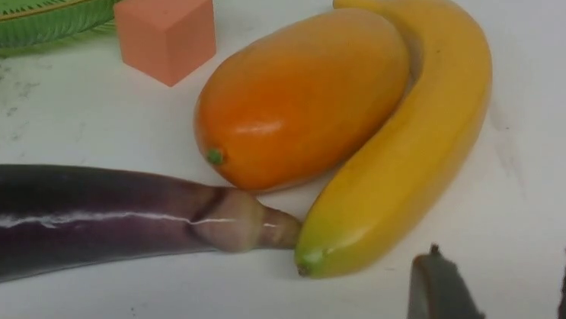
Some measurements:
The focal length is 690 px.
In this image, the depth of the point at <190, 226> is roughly 24.8 cm.
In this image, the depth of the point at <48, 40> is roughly 34.9 cm.
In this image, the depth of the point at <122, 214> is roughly 24.3 cm.
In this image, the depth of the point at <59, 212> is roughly 23.9 cm.
